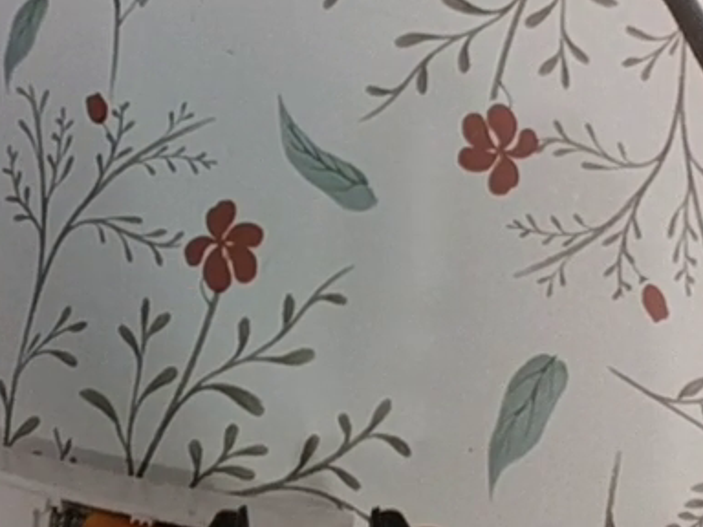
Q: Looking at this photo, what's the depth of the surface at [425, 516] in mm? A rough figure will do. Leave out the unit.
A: 125
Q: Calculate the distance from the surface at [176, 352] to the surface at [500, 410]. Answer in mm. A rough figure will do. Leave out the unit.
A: 70
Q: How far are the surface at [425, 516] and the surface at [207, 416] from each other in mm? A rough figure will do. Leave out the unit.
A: 51
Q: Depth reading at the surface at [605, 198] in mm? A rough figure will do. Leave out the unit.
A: 129
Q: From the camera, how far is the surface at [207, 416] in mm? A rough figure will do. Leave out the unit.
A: 130
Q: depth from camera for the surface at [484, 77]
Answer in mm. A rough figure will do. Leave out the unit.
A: 134
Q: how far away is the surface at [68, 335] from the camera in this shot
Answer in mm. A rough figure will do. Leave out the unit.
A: 134
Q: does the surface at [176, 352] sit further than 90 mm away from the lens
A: yes
